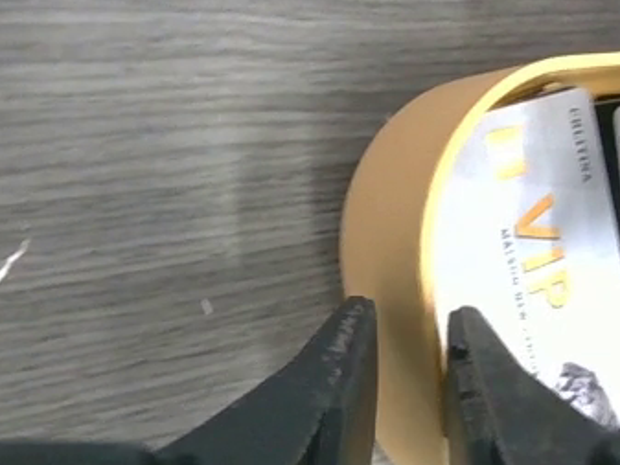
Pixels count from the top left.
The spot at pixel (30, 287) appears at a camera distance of 153 mm.
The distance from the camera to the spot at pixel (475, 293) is 172 mm.
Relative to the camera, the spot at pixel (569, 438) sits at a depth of 78 mm.
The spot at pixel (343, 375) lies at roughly 102 mm from the camera.
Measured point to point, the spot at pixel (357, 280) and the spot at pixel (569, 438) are 85 mm apart.
